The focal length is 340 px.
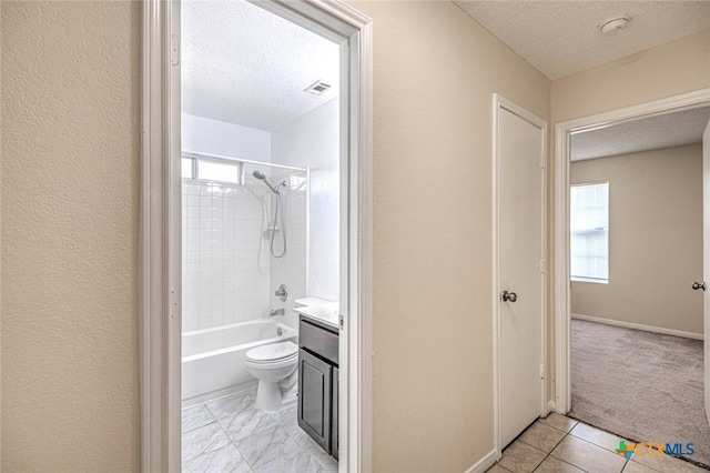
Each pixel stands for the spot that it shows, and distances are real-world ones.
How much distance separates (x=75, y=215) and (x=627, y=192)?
6224 mm

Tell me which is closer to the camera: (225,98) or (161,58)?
(161,58)

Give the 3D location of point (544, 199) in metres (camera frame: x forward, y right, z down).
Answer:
(2.46, 1.38, -0.27)

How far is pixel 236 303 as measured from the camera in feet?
11.5

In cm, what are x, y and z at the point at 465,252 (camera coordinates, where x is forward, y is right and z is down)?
(180, 59, 9)

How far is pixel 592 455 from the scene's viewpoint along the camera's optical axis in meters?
2.04

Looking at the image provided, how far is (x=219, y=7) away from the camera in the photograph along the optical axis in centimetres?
172

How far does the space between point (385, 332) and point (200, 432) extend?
5.87 ft

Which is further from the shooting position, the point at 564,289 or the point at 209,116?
the point at 209,116

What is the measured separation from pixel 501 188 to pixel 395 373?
1.26 metres

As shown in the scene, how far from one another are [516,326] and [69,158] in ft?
7.61

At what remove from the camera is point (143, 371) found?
32.3 inches

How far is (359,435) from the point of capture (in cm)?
132

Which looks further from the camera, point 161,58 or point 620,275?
point 620,275

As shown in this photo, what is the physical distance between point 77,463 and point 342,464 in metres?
0.97

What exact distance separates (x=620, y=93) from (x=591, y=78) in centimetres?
22

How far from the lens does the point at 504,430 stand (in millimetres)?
2066

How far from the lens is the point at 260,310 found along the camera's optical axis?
12.0 feet

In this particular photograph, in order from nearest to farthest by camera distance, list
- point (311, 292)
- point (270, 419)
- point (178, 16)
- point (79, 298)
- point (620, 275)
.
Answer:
point (79, 298)
point (178, 16)
point (270, 419)
point (311, 292)
point (620, 275)

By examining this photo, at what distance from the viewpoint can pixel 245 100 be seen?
9.65ft

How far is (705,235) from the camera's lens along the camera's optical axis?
93.7 inches

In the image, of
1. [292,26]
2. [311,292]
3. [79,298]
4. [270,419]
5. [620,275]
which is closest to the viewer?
[79,298]

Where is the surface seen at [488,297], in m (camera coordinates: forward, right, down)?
(1.95, 0.77, 0.35)
